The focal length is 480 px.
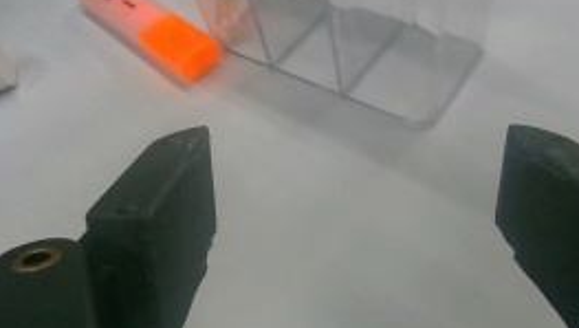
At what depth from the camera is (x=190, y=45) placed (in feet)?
0.772

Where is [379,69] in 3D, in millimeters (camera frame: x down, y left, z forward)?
(-37, -36, 185)

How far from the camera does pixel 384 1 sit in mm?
156

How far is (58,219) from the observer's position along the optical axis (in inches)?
8.12

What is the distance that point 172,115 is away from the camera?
231mm

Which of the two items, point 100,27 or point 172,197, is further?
point 100,27

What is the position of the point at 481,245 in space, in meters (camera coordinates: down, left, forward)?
(0.029, -0.067, 0.163)

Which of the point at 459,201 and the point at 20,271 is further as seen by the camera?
the point at 459,201

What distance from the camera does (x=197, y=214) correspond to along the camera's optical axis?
92mm

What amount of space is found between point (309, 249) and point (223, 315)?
3.7 centimetres

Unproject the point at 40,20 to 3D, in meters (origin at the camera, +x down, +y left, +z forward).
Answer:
(-0.088, 0.151, 0.302)

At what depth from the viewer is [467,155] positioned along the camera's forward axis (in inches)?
7.33

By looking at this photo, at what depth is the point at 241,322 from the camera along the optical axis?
0.164 meters

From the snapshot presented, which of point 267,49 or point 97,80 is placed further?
point 97,80

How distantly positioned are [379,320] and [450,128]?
0.283 ft

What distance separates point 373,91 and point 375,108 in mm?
11

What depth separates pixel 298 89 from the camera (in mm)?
226

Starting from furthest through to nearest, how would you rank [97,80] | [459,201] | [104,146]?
1. [97,80]
2. [104,146]
3. [459,201]

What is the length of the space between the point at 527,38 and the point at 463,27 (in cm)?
5.8

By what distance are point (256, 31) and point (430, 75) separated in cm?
8.6

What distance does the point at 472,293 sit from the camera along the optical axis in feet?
0.506

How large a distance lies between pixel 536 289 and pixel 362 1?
0.112 meters

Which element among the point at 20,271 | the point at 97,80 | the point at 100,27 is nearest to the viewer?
the point at 20,271
